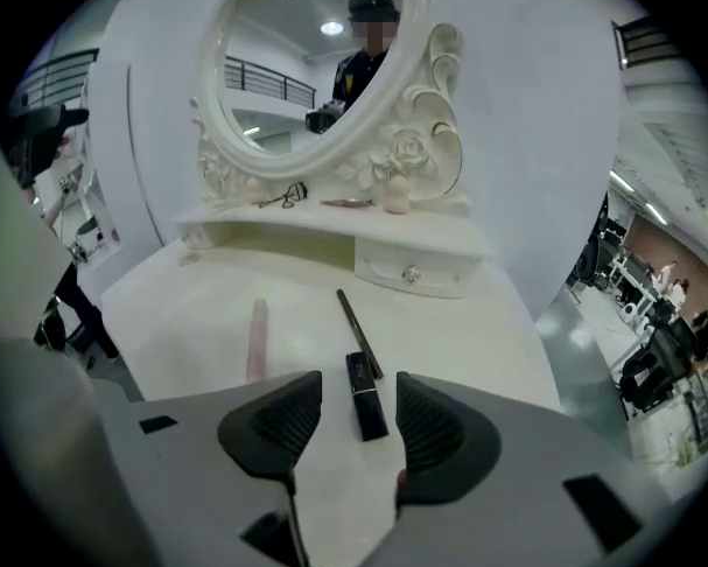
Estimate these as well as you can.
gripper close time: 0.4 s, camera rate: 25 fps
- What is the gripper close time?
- 0.4 s
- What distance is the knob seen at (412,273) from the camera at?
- 21.9 cm.
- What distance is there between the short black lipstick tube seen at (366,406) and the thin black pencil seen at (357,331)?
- 8.5 cm.
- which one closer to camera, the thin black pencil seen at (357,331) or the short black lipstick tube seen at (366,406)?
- The short black lipstick tube.
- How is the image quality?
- The image is somewhat soft, with strong fisheye distortion and dark corners.
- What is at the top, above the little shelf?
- It is an oval mirror in an ornate white frame.
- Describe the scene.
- A gripper reaches over a white vanity table with a few cosmetic items on it. An ornate mirror at the back reflects someone in dark clothing and a cap. On the right, a large indoor space with people and equipment is visible in the background.
